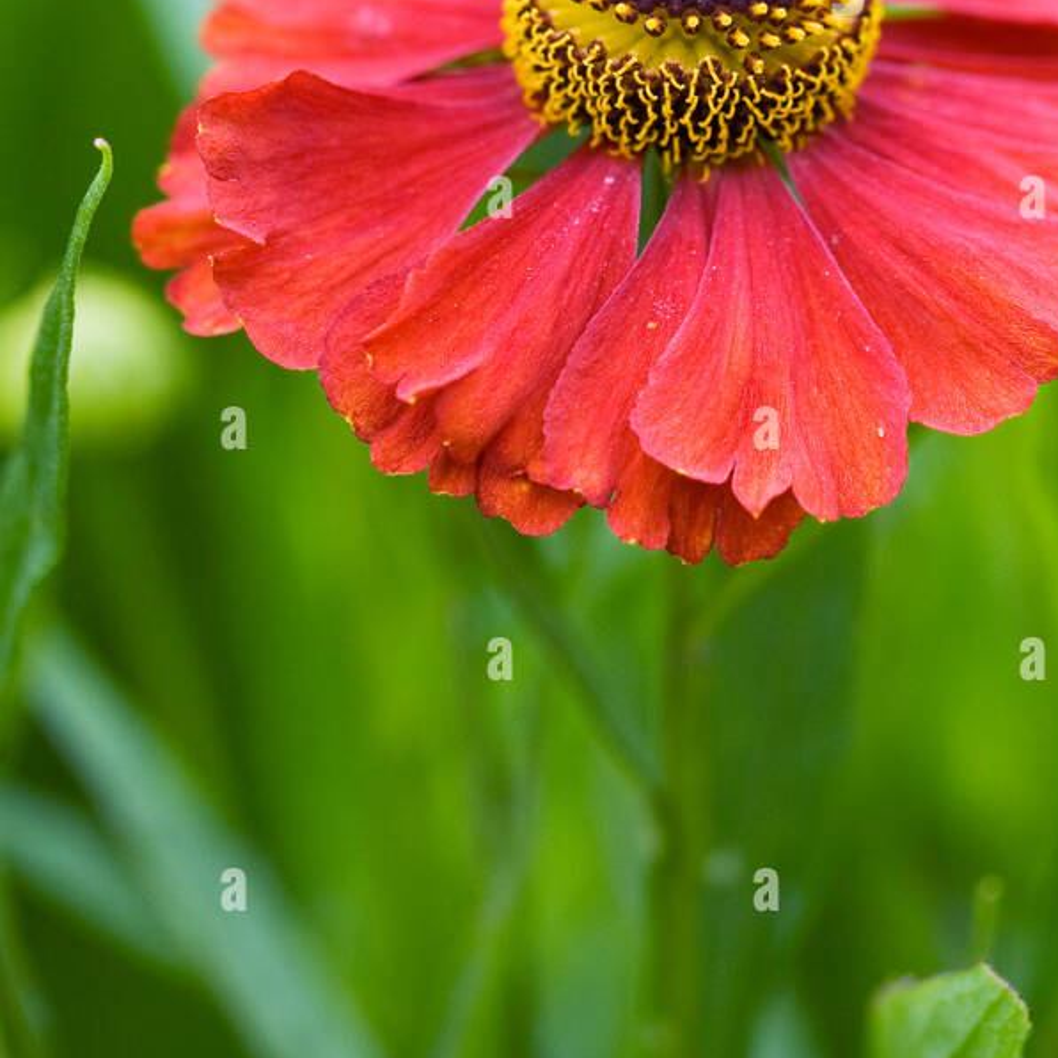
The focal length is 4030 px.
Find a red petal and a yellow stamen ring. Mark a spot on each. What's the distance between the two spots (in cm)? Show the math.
Red petal: at (492, 334), depth ~ 19.8 cm
Yellow stamen ring: at (677, 45), depth ~ 20.8 cm
Difference in the image plane ~ 1.7 cm
Depth difference = 20.8 - 19.8 = 1.0 cm
Distance = sqrt(difference in the image plane**2 + depth difference**2) = sqrt(1.7**2 + 1.0**2) = 2.0 cm
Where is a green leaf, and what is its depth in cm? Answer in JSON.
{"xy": [196, 897], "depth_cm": 24.7}
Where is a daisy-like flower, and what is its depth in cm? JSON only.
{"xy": [721, 89], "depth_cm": 20.8}
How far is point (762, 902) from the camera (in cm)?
22.7
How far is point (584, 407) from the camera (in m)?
0.194
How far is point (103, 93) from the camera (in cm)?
31.4
